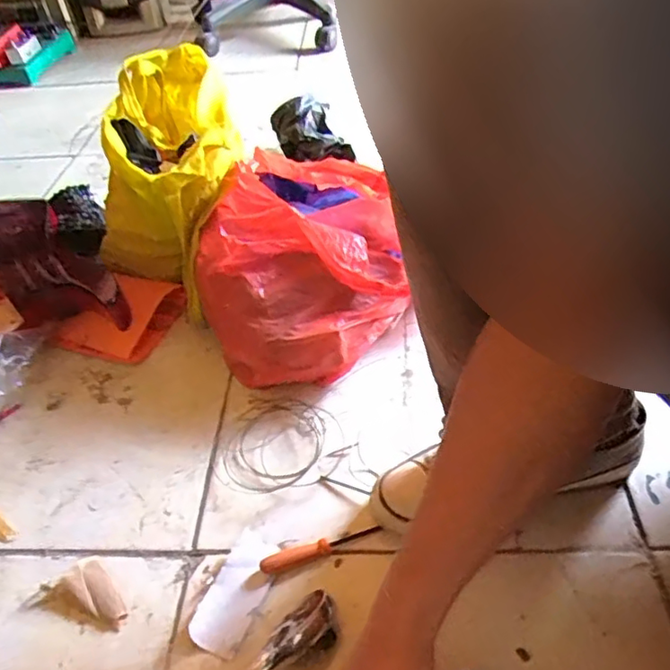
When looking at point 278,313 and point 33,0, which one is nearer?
point 278,313

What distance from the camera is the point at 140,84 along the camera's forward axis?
71.9 cm

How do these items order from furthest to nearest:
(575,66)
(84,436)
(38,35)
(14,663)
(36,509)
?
(38,35) → (575,66) → (84,436) → (36,509) → (14,663)

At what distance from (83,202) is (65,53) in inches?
37.47

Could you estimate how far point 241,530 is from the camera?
0.562 m

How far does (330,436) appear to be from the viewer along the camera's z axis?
61.7 centimetres

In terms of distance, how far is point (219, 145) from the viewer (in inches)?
26.95

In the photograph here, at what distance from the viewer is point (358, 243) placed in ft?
2.155

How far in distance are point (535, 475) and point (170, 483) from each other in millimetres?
380

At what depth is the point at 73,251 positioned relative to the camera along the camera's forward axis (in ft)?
2.774

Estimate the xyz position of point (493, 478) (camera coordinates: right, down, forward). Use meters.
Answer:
(0.096, 0.086, 0.360)

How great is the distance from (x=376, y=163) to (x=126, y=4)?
112.7 centimetres

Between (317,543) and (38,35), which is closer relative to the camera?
(317,543)

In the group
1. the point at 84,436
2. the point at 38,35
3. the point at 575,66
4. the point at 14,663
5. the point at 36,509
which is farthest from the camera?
the point at 38,35

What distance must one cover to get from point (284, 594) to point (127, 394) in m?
0.307

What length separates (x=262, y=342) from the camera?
632 mm

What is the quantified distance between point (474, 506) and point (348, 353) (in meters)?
0.303

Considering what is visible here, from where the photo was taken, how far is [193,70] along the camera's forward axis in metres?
0.781

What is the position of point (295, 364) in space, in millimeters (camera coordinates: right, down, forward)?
(-42, 31, 638)

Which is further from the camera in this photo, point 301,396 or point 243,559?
point 301,396

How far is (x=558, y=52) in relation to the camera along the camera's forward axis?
2.451ft

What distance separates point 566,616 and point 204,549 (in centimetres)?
31.7

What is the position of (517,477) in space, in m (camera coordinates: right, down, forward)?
(0.110, 0.086, 0.360)
